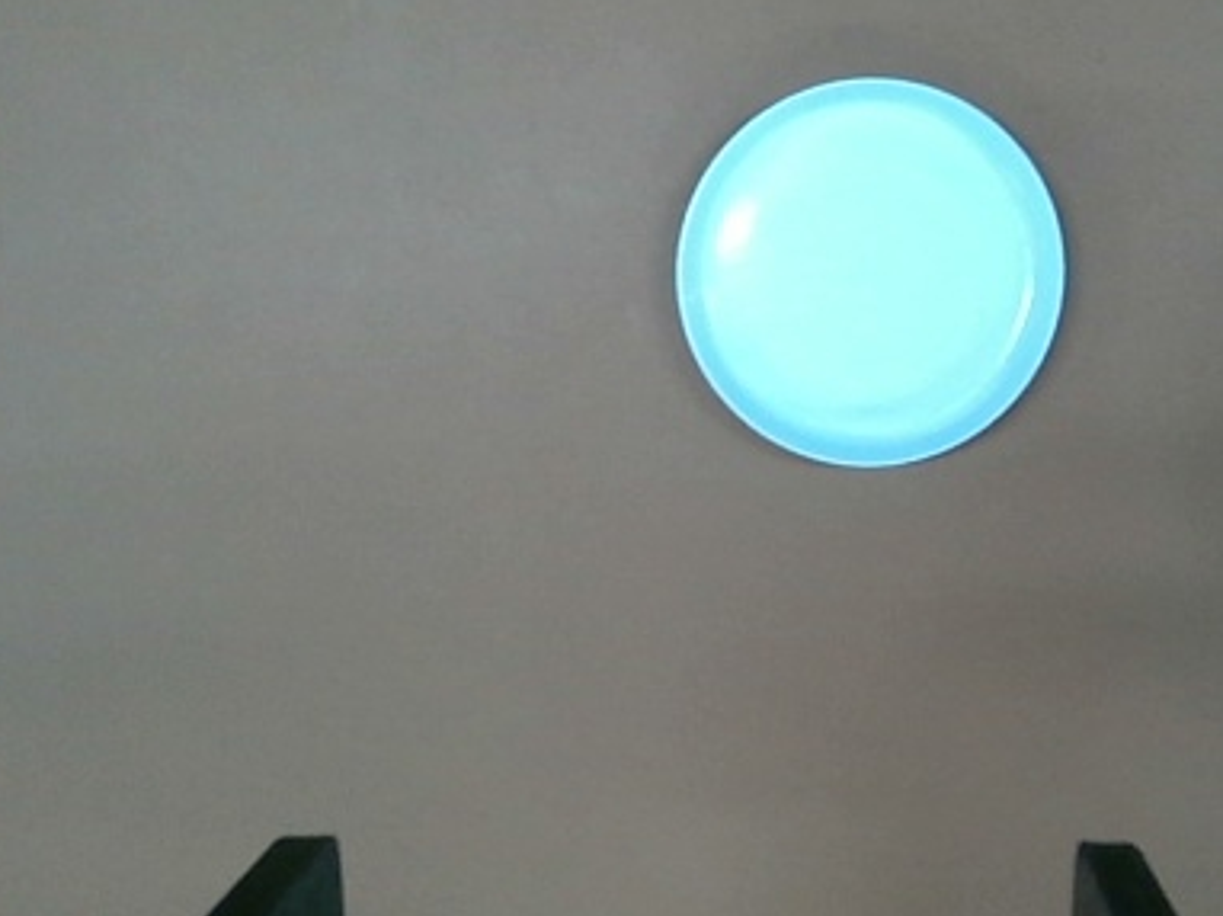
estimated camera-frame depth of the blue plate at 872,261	61 cm
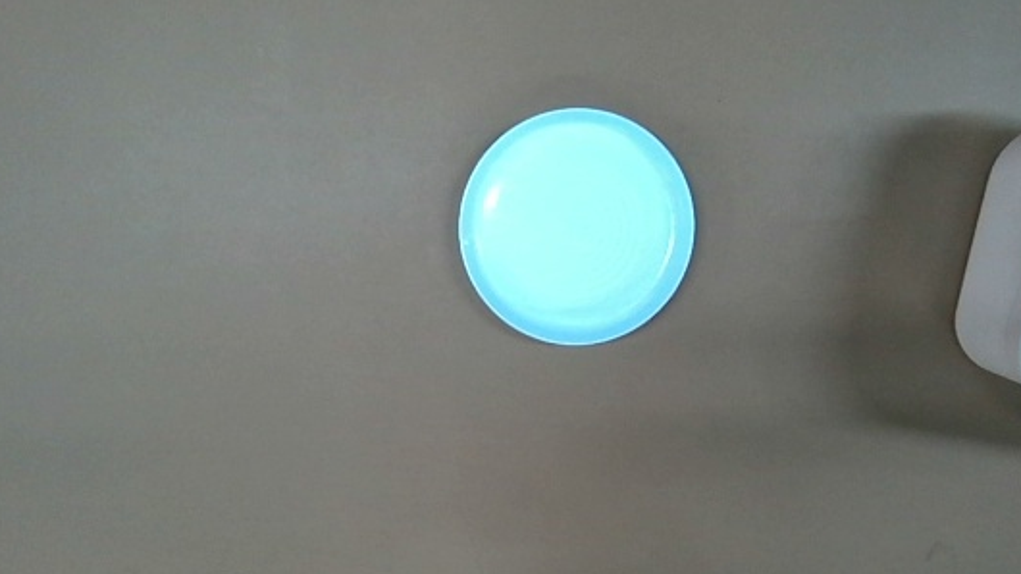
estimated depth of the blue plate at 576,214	60 cm
